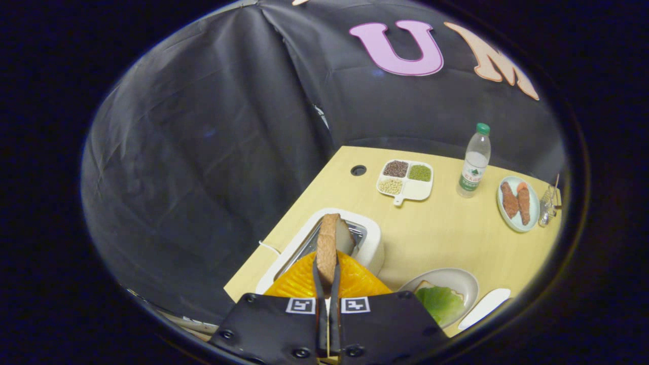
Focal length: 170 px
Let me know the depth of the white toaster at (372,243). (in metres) 0.19 m
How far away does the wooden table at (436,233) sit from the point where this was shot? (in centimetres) 31 cm
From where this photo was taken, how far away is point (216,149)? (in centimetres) 47 cm
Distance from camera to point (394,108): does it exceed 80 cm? no
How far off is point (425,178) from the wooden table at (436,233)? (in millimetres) 189 mm
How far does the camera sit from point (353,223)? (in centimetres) 22 cm
